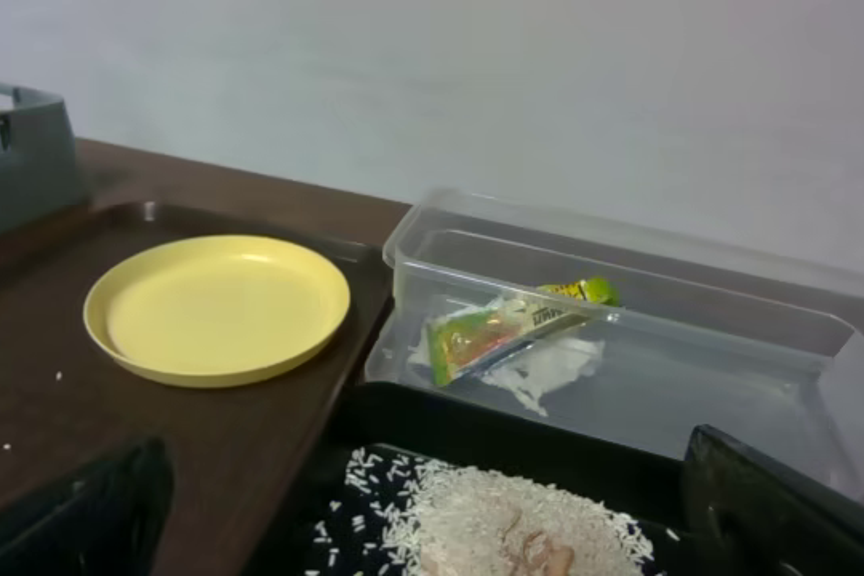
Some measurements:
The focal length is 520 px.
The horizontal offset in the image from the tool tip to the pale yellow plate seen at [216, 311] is 15.4 centimetres to the left.
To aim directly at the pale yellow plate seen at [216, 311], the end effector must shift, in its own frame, down.
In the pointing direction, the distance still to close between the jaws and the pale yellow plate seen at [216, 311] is 27.9 centimetres.
